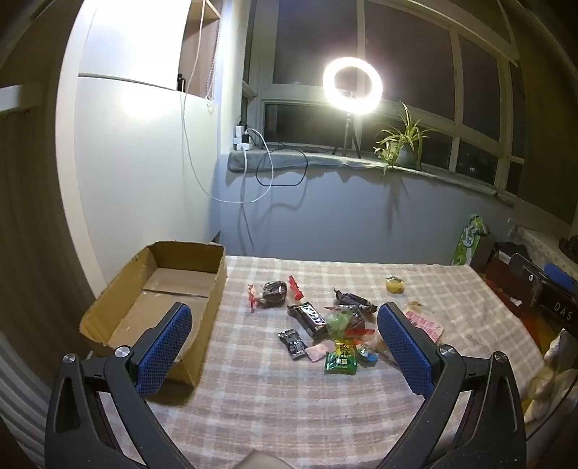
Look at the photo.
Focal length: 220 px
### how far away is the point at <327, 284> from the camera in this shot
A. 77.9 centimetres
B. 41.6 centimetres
B

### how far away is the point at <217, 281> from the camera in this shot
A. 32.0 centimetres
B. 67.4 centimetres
A

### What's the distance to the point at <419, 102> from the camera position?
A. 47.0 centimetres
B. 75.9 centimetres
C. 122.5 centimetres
C

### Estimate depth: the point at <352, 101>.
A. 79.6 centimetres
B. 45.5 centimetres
A

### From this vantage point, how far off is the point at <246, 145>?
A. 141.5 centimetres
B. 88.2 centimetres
B

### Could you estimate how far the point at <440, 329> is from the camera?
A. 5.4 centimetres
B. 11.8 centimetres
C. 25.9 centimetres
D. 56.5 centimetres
C

